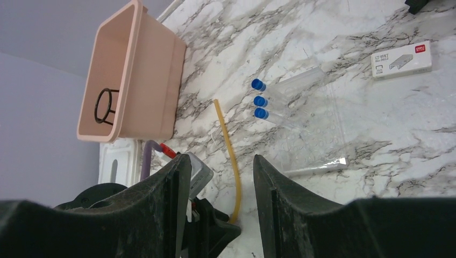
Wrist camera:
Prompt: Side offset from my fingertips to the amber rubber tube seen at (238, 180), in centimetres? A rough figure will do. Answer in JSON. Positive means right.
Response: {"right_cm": 2}

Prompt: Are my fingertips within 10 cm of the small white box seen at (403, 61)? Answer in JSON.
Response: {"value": false}

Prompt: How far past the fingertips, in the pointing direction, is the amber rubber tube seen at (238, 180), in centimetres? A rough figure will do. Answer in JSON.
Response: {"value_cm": 11}

